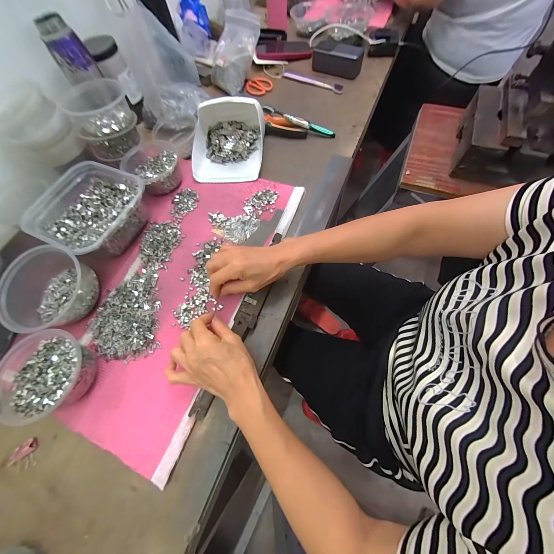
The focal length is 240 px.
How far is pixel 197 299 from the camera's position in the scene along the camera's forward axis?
406mm

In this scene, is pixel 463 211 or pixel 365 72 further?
pixel 365 72

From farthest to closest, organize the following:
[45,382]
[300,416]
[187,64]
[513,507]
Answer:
[300,416] > [187,64] > [45,382] > [513,507]

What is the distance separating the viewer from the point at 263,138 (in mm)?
571

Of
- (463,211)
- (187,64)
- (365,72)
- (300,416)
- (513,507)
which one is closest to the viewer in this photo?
(513,507)

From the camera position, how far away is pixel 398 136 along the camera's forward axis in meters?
1.15

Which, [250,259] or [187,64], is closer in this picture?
[250,259]

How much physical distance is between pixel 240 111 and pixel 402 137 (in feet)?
3.17

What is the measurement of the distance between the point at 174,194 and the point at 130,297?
235 millimetres

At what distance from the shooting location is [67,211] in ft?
1.50

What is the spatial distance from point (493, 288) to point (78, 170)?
2.213 feet

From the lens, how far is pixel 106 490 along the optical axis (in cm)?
32.0

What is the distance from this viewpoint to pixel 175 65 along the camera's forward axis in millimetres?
587

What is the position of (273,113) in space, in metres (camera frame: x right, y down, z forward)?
(-0.008, -0.389, 0.571)

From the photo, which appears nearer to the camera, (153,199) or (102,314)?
(102,314)

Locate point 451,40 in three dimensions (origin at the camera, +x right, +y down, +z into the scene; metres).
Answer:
(0.561, -0.759, 0.772)

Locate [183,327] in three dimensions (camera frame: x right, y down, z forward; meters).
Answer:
(-0.152, 0.082, 0.388)

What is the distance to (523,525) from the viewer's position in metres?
0.14

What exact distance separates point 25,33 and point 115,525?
0.86m

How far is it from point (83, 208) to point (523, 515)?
0.68 meters

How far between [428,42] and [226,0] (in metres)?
0.66

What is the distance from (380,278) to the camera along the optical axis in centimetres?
56.1

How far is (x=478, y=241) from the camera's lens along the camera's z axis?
29.0 cm
